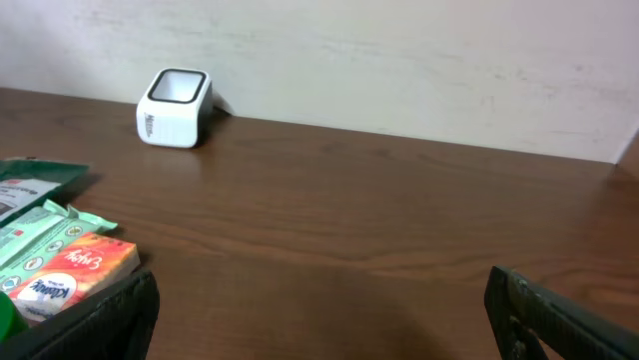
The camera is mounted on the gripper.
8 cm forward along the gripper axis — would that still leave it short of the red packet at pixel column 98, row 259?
yep
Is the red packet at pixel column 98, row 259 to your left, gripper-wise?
yep
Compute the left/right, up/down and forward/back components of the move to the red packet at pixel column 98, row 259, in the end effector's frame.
17.7 cm to the left, then 9.6 cm down, then 13.6 cm forward
